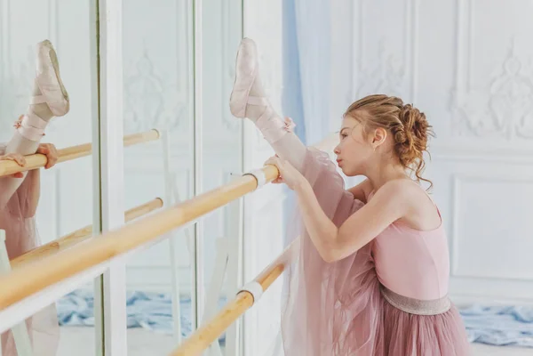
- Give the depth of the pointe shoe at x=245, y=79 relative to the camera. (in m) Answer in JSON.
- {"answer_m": 3.01}
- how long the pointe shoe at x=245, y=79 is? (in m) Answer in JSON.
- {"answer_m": 0.21}
